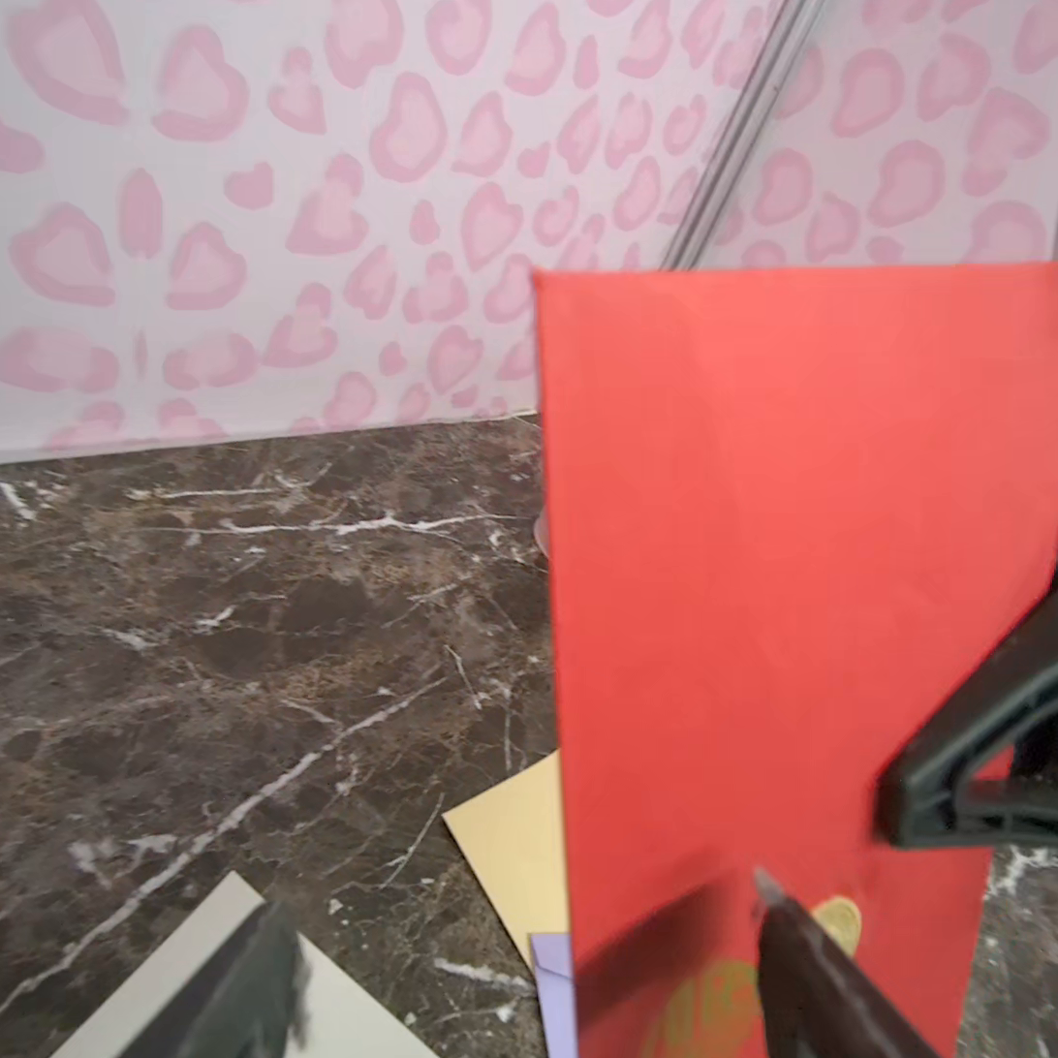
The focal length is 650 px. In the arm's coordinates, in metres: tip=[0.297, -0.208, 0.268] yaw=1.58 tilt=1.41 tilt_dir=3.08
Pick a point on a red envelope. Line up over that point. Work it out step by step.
Red envelope: pixel (810, 434)
Where the gripper would land: (528, 931)
Error right in the picture: about 0.009 m
Error up in the picture: about 0.030 m
Picture right, in the arm's axes = (cos(yaw), sin(yaw)) = (cos(1.58), sin(1.58)) = (-0.009, 1.000)
Picture up, in the arm's axes = (-sin(yaw), cos(yaw)) = (-1.000, -0.009)
Move = error right * picture right + error up * picture up = 0.009 * (-0.009, 1.000) + 0.030 * (-1.000, -0.009) = (-0.030, 0.009) m
Target = tip + move = (0.297, -0.208) + (-0.030, 0.009) = (0.267, -0.199) m
Length of the move = sqrt((-0.030)^2 + 0.009^2) = 0.031 m
Already lined up (within 0.02 m)? 0.031 >= 0.02, so no
